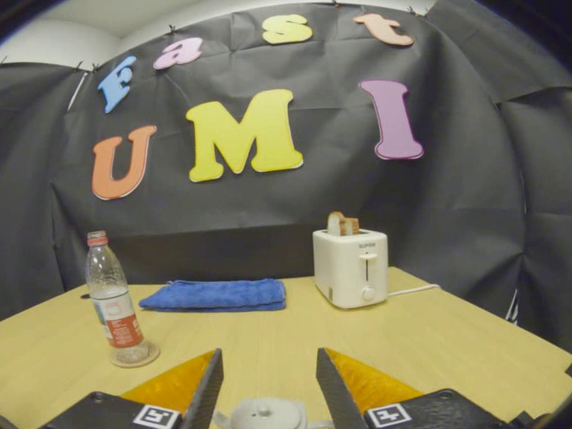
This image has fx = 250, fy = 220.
The front-to-back separation from the bottle at pixel column 114, row 310 back to point column 153, row 85 is 52.5 centimeters.
The z-distance from the camera to the white toaster at pixel column 352, row 268 is 50.2 centimeters.
From the look of it, point column 258, row 325 is 43.7 centimeters from the camera.
The depth of point column 288, row 132 is 73.7 centimeters.
From where the picture was taken, point column 463, row 245 is about 67.0 centimeters away.
Point column 419, row 220 and the white toaster at pixel column 352, row 268 are 38.0 centimeters apart.
distance from point column 153, row 85 to the bottle at pixel column 114, row 310 is roughly 96.6 centimeters
